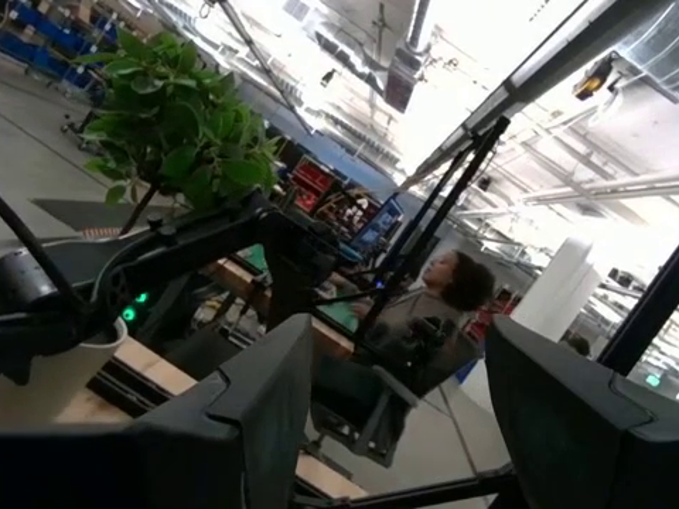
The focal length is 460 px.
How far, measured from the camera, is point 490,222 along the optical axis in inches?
199.02

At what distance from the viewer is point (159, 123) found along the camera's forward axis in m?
0.461

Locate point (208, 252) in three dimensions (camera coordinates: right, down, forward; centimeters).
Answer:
(-11.8, -0.2, 42.4)

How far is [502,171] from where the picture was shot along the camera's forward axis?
4855 mm

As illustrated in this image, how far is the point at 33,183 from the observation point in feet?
12.154

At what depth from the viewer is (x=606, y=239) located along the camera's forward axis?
14.046 ft

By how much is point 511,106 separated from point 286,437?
9.538 feet

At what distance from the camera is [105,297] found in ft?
1.156

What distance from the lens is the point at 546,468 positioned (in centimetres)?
7.4

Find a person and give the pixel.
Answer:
(443, 289)

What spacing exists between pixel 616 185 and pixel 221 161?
403.7 centimetres

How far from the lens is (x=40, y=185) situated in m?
3.740

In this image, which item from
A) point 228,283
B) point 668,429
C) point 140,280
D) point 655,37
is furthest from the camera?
point 655,37

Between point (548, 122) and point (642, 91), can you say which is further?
point (548, 122)

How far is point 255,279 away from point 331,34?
3.848 metres

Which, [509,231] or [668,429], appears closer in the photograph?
[668,429]

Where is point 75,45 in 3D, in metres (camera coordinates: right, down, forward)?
(-3.049, -2.418, 5.476)

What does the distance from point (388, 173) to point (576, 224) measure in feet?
6.856
